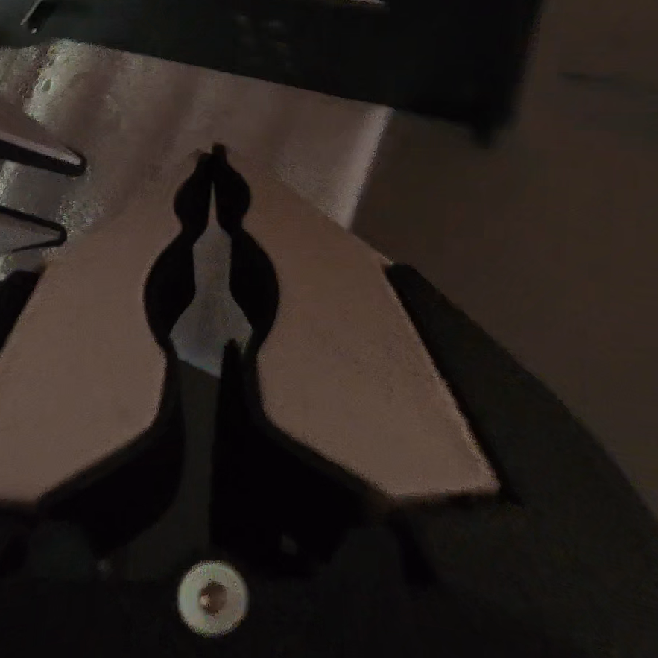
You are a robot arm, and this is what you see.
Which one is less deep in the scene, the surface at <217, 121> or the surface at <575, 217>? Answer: the surface at <575, 217>
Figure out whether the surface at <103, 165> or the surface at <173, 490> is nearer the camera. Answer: the surface at <173, 490>
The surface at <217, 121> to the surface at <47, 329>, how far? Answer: 11.8 cm
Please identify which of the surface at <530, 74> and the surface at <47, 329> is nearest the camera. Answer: the surface at <47, 329>
